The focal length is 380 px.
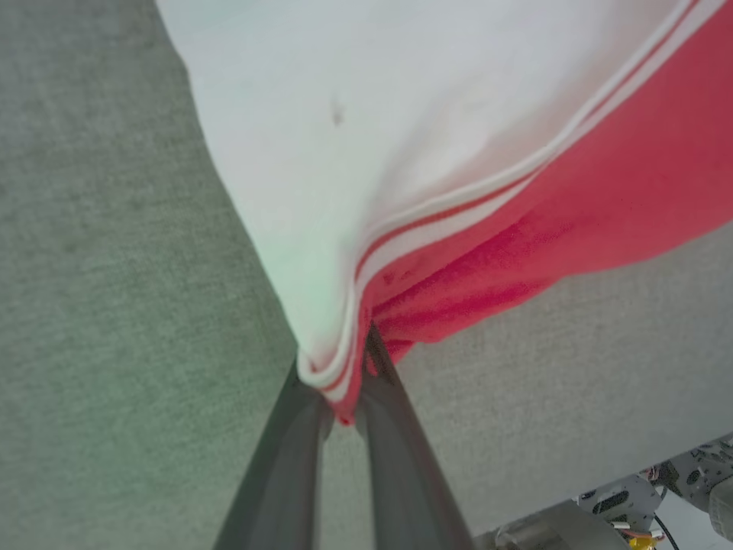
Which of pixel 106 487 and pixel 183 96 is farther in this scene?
pixel 106 487

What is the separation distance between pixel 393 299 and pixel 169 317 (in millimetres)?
54

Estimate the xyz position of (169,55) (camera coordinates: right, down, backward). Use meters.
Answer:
(-0.038, -0.043, -0.067)

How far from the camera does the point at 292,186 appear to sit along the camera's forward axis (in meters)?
0.078

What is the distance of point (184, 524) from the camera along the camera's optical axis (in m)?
0.107

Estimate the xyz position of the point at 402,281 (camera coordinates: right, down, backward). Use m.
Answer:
(0.009, 0.001, -0.096)

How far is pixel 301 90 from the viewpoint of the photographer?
0.231 ft

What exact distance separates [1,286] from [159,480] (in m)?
0.064

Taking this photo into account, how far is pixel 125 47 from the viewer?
6.5cm

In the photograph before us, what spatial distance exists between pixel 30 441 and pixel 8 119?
3.02 inches

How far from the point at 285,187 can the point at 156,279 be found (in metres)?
0.035

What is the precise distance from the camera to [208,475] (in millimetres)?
102

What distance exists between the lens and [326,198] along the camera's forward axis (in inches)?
3.16

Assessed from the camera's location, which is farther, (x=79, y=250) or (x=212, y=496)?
(x=212, y=496)

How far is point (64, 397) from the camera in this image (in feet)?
0.276

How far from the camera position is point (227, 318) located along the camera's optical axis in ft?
0.282

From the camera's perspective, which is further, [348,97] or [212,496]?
[212,496]

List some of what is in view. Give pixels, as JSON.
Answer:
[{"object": "garment", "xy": [474, 190]}]
